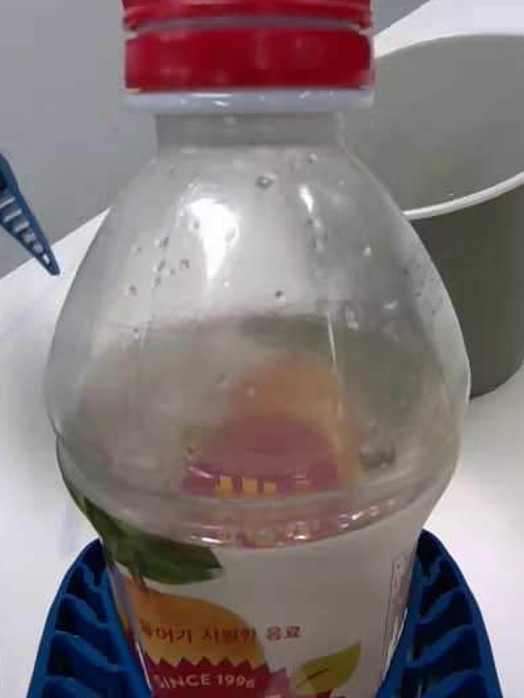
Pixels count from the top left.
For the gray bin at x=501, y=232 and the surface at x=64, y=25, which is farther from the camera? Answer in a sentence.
Between the surface at x=64, y=25 and the gray bin at x=501, y=232, the one that lies farther from the camera is the surface at x=64, y=25.
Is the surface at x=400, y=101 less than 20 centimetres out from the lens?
no
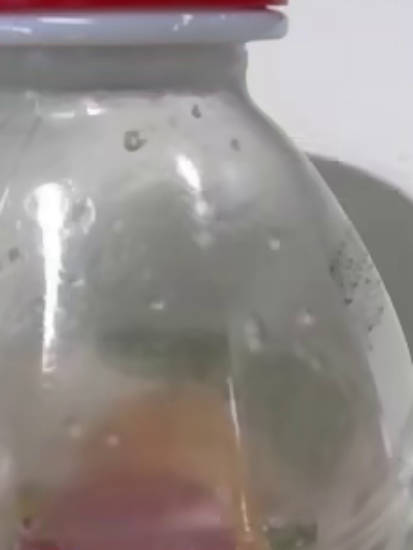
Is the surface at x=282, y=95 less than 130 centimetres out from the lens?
yes
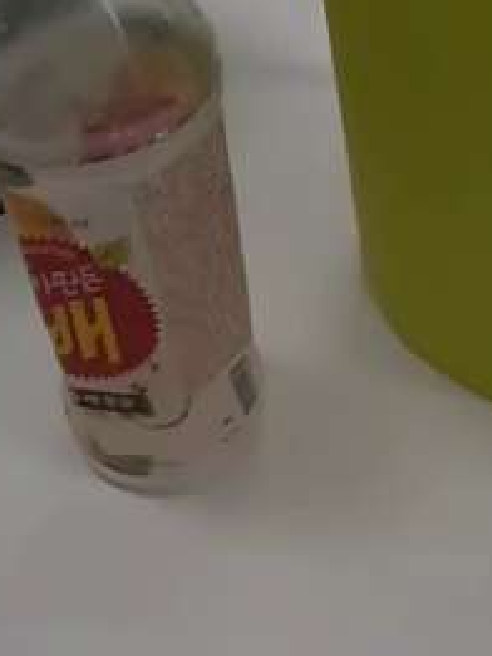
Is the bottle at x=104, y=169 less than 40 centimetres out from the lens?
yes
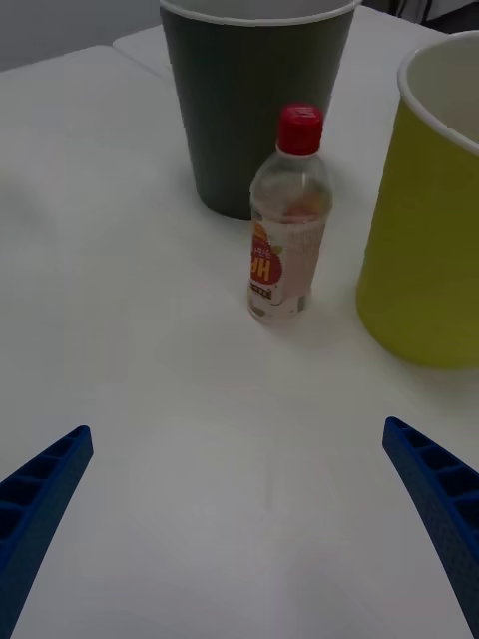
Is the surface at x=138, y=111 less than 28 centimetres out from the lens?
no
